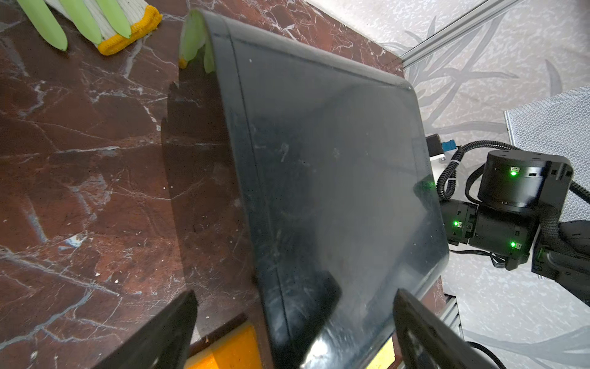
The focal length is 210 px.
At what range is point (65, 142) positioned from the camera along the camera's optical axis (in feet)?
0.60

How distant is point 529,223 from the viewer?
0.25 metres

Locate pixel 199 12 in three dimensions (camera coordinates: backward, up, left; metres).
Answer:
(-0.085, 0.065, 0.038)

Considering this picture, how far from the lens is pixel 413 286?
147 mm

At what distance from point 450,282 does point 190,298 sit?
81.8cm

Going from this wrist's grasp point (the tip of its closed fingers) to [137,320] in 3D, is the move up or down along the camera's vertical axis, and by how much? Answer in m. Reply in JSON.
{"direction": "down", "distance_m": 0.070}

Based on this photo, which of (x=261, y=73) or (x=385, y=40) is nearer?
(x=261, y=73)

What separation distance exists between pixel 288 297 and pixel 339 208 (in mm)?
48

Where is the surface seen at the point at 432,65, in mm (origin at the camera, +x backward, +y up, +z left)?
(-654, 348, -439)

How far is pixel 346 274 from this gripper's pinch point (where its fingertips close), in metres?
0.03

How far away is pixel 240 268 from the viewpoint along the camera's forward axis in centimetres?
26.0

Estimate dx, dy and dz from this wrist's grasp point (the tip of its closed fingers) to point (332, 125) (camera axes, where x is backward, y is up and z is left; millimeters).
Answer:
(-20, 81, -21)

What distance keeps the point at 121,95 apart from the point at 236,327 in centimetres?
26.9

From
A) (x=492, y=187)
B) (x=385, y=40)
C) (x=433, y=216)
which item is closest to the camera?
(x=433, y=216)

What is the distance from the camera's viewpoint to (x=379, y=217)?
0.433ft

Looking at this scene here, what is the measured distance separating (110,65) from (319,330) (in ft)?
0.94

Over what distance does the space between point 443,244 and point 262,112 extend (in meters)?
0.20

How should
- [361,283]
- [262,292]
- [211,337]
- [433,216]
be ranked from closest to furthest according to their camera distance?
[262,292], [361,283], [433,216], [211,337]

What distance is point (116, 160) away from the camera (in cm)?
20.1

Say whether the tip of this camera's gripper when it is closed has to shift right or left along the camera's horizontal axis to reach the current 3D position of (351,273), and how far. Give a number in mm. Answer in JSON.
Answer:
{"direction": "right", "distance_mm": 30}

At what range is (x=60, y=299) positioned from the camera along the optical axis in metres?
0.17

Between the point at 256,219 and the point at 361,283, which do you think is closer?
the point at 256,219

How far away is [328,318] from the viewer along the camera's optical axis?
9.3cm

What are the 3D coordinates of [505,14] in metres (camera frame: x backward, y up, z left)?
(-0.520, 0.399, -0.536)

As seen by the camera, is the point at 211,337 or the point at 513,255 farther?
the point at 513,255

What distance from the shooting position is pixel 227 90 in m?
0.08

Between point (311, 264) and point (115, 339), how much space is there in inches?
8.41
